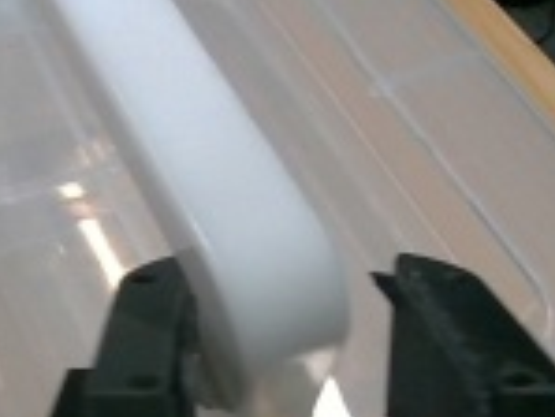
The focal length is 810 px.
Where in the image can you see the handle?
[188,132]

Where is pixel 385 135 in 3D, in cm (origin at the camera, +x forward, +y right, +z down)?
(41.5, 5.4, -3.6)

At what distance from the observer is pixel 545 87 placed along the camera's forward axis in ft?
1.54

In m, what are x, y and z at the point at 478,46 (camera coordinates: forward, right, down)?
(0.479, 0.114, -0.092)

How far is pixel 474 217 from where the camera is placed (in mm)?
396

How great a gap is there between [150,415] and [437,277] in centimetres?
4.1

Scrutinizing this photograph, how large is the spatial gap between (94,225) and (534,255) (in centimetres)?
20.8

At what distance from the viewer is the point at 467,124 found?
1.430 ft

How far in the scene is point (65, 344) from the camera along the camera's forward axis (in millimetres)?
293

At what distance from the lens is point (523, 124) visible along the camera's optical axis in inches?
17.57

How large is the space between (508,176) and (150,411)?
0.37m

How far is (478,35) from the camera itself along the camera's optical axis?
0.48 m

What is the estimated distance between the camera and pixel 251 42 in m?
0.43

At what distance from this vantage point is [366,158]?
1.320 feet
